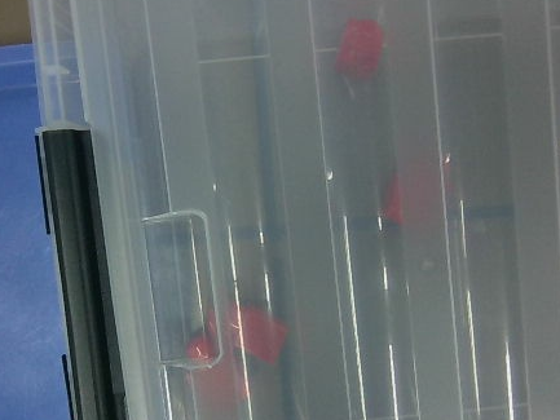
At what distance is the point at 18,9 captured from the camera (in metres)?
0.469

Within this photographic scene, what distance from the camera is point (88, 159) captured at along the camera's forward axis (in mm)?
284

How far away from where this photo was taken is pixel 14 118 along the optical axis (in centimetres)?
46.9

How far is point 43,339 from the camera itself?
0.476m

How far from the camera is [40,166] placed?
28.1 cm

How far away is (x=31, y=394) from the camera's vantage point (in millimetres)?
477
